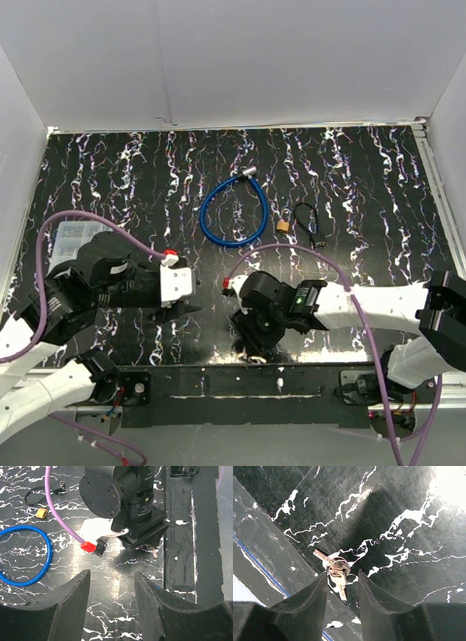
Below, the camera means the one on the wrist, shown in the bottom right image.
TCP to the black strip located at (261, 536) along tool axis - 4.9 cm.
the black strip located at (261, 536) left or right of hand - Left.
